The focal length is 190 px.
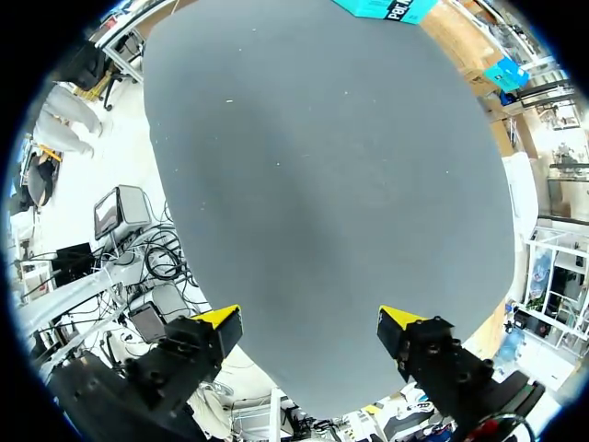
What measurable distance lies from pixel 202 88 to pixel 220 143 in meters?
0.112

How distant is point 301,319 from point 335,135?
0.838 ft

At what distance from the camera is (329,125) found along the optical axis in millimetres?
228

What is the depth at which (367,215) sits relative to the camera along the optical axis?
246 millimetres

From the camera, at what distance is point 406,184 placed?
24.8 centimetres

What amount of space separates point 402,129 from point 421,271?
0.736 feet

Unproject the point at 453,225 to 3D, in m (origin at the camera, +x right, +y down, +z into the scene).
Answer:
(0.255, -0.016, 0.266)

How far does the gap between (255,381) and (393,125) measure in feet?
5.613

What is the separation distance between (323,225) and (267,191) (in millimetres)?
81

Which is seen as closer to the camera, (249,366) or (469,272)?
(469,272)

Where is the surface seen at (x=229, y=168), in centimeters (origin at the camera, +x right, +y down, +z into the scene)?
(-9.7, -8.4, 22.1)

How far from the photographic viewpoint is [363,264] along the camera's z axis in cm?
25.3

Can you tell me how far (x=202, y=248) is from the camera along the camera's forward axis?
0.229 metres

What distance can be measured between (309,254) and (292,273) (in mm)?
34

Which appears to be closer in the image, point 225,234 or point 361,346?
point 225,234

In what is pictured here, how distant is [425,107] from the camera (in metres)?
0.238

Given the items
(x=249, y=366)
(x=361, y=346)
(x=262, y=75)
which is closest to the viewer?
(x=262, y=75)

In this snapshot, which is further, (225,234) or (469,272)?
(469,272)

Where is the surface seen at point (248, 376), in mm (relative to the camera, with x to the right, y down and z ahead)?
(-445, 1094, 1153)

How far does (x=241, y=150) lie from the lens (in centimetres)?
22.0

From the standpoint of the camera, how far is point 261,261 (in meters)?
0.239

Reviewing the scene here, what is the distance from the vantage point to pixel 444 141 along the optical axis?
0.248m

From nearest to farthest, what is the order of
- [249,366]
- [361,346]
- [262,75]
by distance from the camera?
[262,75], [361,346], [249,366]
